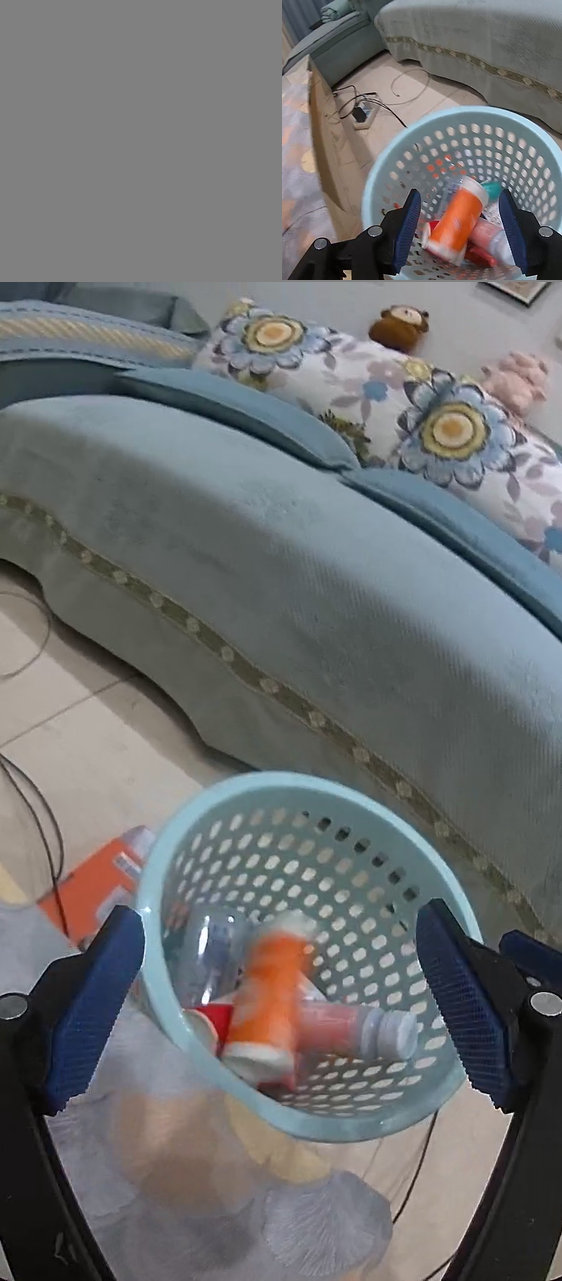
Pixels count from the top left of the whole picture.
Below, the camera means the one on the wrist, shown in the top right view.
### What's the camera depth reading for pixel (482, 26)?
18.2 inches

### What's the camera depth reading for pixel (353, 31)?
44.8 inches

### What's the camera depth reading for the orange paper cup @ (456, 222)?
10.3 inches

### What's the camera depth reading for pixel (302, 168)?
9.5 inches

### What's the camera depth reading for pixel (434, 244)?
9.6 inches

### What's the camera depth reading for pixel (473, 215)?
10.6 inches

### What's the depth of pixel (508, 93) in this frame?
22.2 inches

### Report the depth value at pixel (550, 212).
7.8 inches

